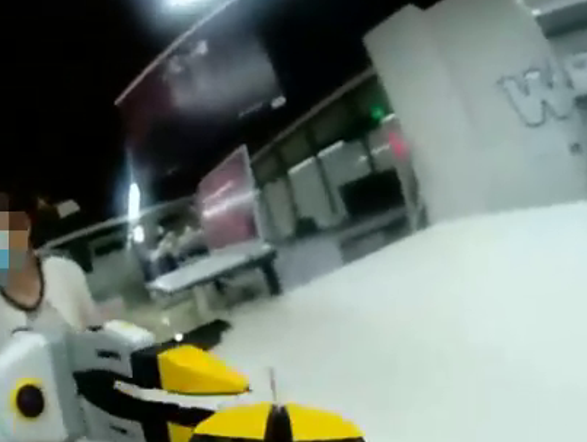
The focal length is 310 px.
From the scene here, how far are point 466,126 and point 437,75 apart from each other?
53.6cm

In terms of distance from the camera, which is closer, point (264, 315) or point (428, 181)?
point (264, 315)

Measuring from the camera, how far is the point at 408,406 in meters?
0.211

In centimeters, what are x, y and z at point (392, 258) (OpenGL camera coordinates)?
(27.2, -9.8, -81.4)

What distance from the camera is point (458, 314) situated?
0.350 meters

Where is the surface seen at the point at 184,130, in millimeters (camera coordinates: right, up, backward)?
(-294, 256, -792)

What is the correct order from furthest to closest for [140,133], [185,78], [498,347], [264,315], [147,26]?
[147,26]
[140,133]
[185,78]
[264,315]
[498,347]

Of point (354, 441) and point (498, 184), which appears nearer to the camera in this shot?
point (354, 441)

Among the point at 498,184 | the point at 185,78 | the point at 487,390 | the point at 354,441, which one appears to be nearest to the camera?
the point at 354,441

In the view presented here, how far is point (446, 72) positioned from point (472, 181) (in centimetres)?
101.9

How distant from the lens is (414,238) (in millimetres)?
1054

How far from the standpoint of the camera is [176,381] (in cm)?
12.8

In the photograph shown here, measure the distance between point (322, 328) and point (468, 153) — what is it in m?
2.592

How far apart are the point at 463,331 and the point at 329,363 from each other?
16.4 centimetres

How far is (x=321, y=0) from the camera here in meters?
2.340

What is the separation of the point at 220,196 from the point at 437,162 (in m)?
2.395

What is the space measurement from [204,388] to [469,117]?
2.911 meters

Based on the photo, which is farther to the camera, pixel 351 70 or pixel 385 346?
pixel 351 70

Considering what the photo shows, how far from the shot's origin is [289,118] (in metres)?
3.782

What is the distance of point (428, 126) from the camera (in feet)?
8.534

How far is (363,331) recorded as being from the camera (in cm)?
39.7

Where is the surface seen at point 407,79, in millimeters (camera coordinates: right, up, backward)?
(1100, 1385, -2631)

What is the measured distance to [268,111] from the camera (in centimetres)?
66.8
